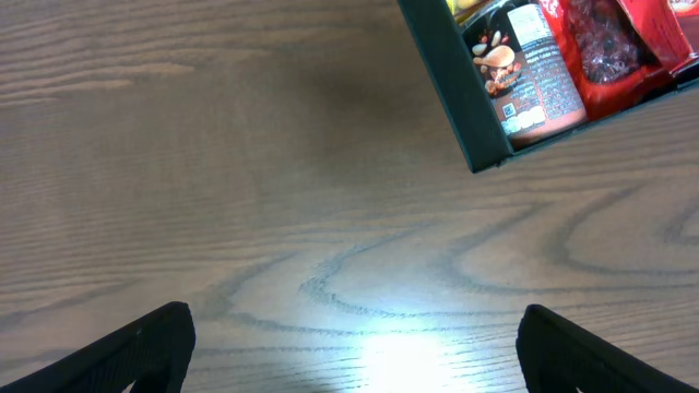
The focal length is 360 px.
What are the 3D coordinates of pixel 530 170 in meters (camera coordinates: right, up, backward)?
(0.152, 0.022, -0.302)

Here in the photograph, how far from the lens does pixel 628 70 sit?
0.821ft

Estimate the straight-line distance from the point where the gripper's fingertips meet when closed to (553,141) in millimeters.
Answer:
194

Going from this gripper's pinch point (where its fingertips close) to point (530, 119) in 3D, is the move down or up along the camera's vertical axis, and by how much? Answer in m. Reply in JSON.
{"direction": "up", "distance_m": 0.085}

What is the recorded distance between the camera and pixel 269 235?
0.311 m

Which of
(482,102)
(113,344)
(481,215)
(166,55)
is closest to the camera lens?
(113,344)

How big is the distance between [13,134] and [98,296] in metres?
0.173

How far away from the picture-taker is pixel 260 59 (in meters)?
0.320

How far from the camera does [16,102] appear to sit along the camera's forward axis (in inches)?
13.01

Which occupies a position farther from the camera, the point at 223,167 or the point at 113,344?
the point at 223,167

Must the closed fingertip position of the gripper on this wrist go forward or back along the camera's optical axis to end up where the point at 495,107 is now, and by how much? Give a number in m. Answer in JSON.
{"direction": "forward", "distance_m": 0.150}

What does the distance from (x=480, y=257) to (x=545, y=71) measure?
152 mm

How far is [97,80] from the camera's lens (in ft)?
1.074

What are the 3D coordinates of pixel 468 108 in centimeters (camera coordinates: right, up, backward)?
(8.7, 6.6, -26.6)

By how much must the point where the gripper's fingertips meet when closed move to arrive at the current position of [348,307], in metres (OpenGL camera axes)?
(-0.002, -0.061, -0.209)

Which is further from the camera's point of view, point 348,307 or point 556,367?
point 348,307

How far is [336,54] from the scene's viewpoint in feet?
1.038

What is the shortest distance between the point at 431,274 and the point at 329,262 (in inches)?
3.48

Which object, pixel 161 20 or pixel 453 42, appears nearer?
pixel 453 42

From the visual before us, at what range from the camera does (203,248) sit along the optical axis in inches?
12.36

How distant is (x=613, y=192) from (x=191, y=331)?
1.099ft

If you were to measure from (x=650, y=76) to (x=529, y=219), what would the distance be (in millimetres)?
131

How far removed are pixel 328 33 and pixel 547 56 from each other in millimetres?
181

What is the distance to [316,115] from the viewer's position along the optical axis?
31.5 cm

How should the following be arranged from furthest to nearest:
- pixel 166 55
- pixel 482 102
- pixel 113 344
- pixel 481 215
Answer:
pixel 166 55
pixel 481 215
pixel 482 102
pixel 113 344

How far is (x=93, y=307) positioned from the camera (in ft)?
1.039

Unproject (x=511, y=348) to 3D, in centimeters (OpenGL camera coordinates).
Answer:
(13.4, -12.8, -29.6)
